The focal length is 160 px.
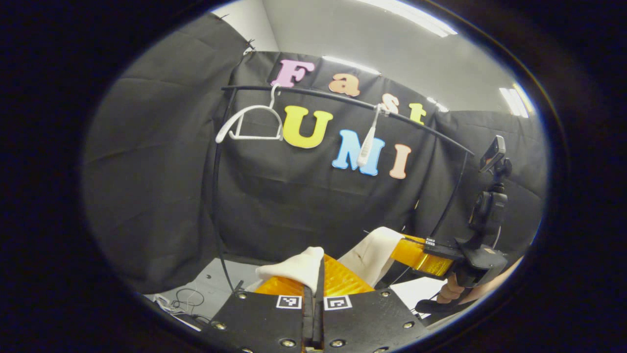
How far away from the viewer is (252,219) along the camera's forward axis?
1.061 meters

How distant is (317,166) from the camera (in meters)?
1.034

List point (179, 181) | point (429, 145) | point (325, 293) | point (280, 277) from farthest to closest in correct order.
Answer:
1. point (429, 145)
2. point (179, 181)
3. point (280, 277)
4. point (325, 293)

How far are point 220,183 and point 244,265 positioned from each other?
81.6 centimetres

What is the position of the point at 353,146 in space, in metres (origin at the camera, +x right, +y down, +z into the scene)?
(0.288, -0.245, 1.040)

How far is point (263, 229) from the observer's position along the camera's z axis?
108.5 centimetres

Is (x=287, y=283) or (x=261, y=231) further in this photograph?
(x=261, y=231)

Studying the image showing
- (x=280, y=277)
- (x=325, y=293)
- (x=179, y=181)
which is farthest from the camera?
(x=179, y=181)

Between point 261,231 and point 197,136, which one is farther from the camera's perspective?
point 261,231

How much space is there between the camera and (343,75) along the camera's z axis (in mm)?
950

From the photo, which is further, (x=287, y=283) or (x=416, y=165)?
(x=416, y=165)

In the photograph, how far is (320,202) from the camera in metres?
1.076

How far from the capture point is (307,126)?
1.024 m

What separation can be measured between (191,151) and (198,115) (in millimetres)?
265

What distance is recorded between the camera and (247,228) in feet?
3.501

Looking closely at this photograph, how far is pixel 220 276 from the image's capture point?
85.0 centimetres

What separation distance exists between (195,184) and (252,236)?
619 millimetres

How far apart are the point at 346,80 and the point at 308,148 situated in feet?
2.277

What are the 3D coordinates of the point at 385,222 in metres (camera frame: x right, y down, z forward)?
(0.574, 0.395, 1.086)

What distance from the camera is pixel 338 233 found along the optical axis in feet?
3.715

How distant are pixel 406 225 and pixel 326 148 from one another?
96.9cm

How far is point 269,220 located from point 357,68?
4.984 ft

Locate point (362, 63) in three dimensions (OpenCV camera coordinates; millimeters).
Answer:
(389, -1015, 861)
